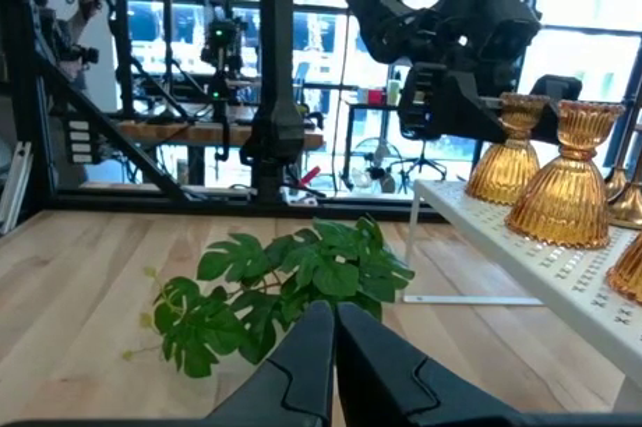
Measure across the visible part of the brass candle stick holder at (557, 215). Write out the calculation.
Actual size ≈ 9.7 cm
Edge pixels: (555, 243), (572, 102)
Apparent size = √((572 − 555)² + (243 − 102)²) = 142 px
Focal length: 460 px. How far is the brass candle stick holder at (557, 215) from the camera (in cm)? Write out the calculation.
Depth = focal length × actual size / apparent size = 460 × 9.7 / 142 = 31.4 cm
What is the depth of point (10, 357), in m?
0.371
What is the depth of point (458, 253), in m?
0.656
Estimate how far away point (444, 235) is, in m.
0.733
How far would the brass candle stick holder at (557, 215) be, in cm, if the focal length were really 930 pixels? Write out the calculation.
Depth = focal length × actual size / apparent size = 930 × 9.7 / 142 = 63.5 cm
